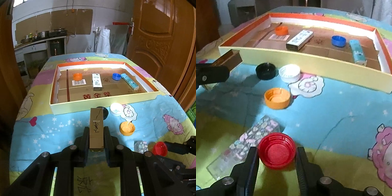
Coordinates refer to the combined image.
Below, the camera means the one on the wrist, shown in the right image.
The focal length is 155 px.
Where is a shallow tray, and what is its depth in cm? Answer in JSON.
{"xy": [306, 58], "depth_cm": 20.4}
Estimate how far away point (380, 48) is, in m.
0.251
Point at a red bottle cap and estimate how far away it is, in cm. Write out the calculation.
Position in the image: (277, 151)
Edges: (274, 132), (280, 169)
Span in the image = sqrt((280 - 274)**2 + (169 - 132)**2) = 37 px
Real span ~ 3.1 cm
Distance = focal length * real span / span in the image = 155 * 3.1 / 37 = 13.0 cm
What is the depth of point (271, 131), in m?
0.146
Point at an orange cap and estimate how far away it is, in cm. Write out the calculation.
Position in the image: (277, 98)
Edges: (264, 98), (290, 98)
Span in the image = 290 - 264 = 26 px
Real span ~ 3.1 cm
Distance = focal length * real span / span in the image = 155 * 3.1 / 26 = 18.5 cm
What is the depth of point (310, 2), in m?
1.411
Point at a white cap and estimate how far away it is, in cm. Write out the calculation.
Position in the image: (290, 73)
Edges: (280, 76), (300, 71)
Span in the image = sqrt((300 - 280)**2 + (76 - 71)**2) = 21 px
Real span ~ 3.0 cm
Distance = focal length * real span / span in the image = 155 * 3.0 / 21 = 22.1 cm
